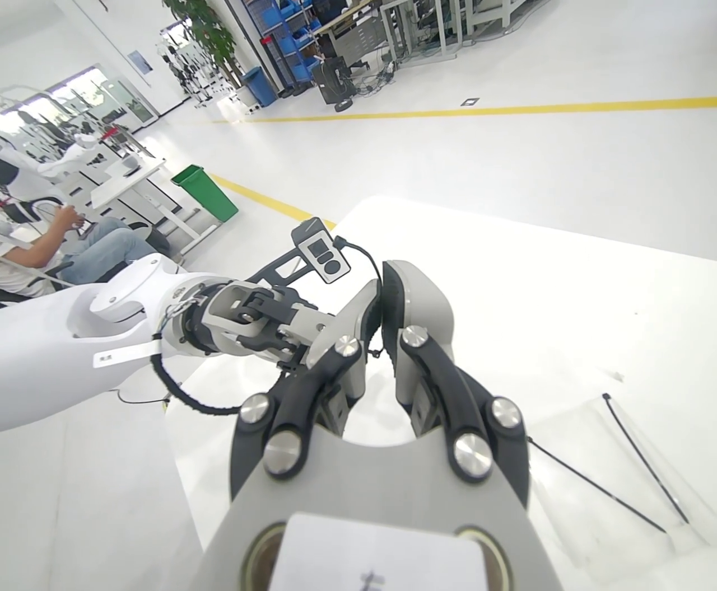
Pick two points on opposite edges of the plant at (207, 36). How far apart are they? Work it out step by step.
Actual size ≈ 49.7 cm
Opposite edges: (199, 44), (222, 24)
Size in the image = √((222 − 199)² + (44 − 24)²) = 30 px
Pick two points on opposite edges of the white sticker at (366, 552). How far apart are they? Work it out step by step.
Actual size ≈ 3.5 cm
Opposite edges: (279, 552), (481, 552)
Size in the image = 481 − 279 = 202 px
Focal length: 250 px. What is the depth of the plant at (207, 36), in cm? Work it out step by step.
Depth = focal length × actual size ÷ size in the image = 250 × 49.7 ÷ 30 = 414.2 cm
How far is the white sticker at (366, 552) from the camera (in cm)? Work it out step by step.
Depth = focal length × actual size ÷ size in the image = 250 × 3.5 ÷ 202 = 4.3 cm
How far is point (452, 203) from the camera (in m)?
1.519
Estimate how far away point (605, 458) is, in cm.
22.1
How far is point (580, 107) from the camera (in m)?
1.598
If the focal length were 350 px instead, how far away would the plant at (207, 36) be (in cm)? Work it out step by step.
Depth = focal length × actual size ÷ size in the image = 350 × 49.7 ÷ 30 = 579.8 cm
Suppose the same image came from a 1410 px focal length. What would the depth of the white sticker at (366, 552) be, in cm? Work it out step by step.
Depth = focal length × actual size ÷ size in the image = 1410 × 3.5 ÷ 202 = 24.4 cm
